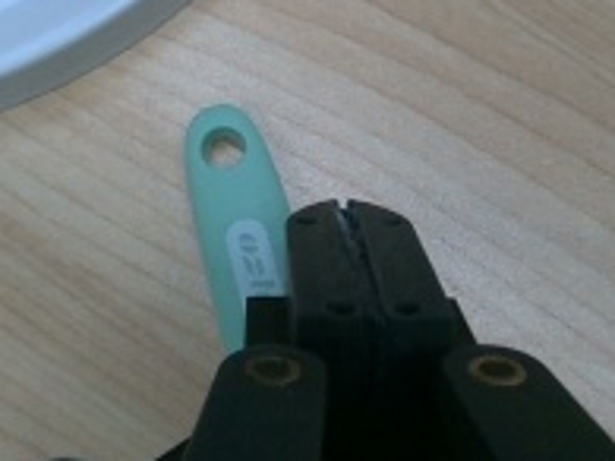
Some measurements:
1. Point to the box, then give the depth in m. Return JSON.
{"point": null, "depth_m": null}
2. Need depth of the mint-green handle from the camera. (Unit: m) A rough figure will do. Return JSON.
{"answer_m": 0.12}
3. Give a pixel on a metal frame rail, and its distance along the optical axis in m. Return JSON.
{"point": null, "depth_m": null}
